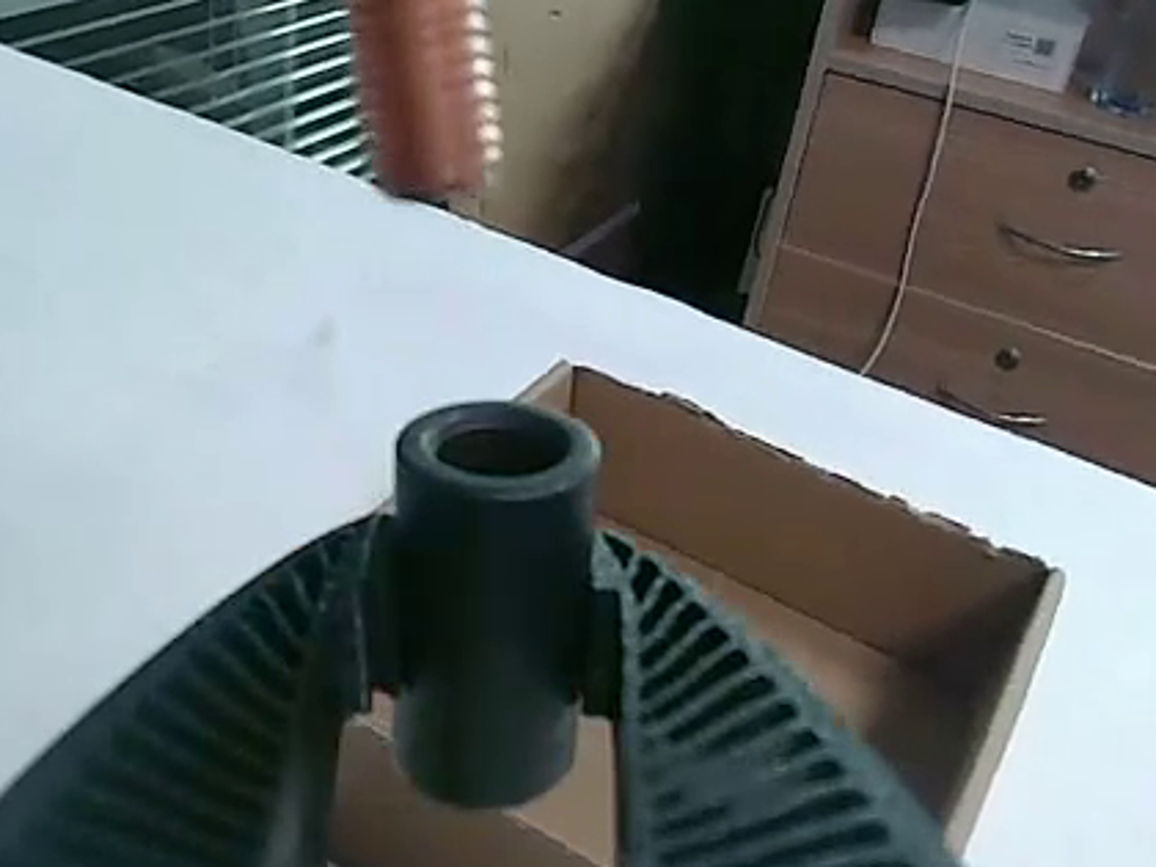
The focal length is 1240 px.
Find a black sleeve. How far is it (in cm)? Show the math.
Pixel: (496, 637)
Opposite edges: (475, 402), (497, 809)
Apparent size = sqrt((497 - 475)^2 + (809 - 402)^2) = 408 px
Actual size: about 4.6 cm
Distance from the camera = focal length * actual size / apparent size = 1240 * 4.6 / 408 = 14.0 cm
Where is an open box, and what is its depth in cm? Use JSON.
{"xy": [920, 593], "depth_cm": 35.3}
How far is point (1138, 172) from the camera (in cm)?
105.2
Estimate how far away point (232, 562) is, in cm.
36.5
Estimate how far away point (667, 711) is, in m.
0.104
